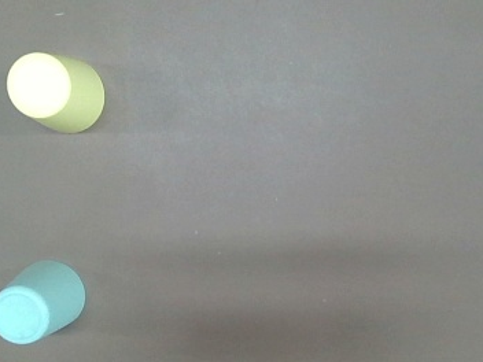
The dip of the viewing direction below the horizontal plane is 88 degrees.
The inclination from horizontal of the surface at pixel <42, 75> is 4 degrees.
